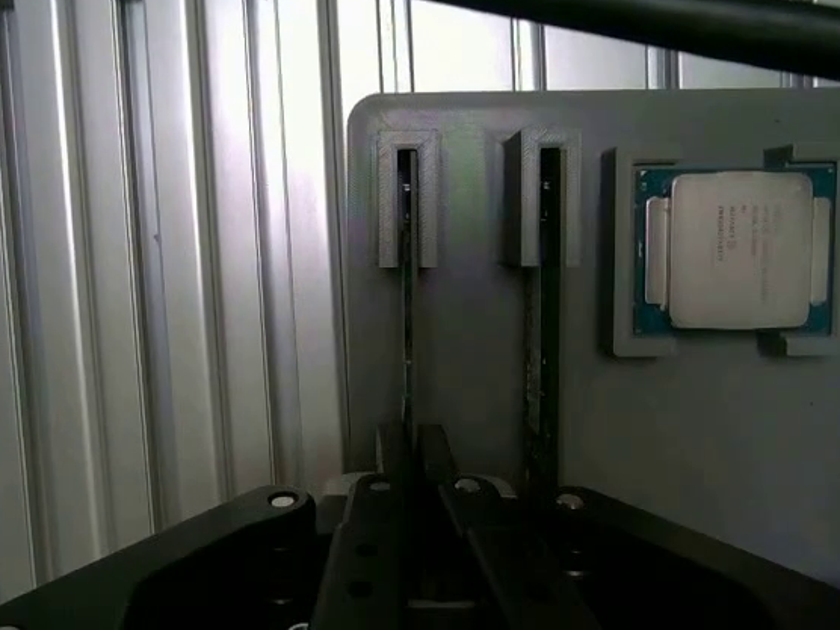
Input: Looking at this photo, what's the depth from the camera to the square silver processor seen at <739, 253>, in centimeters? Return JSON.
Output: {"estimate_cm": 16}
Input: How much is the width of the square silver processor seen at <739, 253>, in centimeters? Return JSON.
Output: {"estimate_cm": 4}
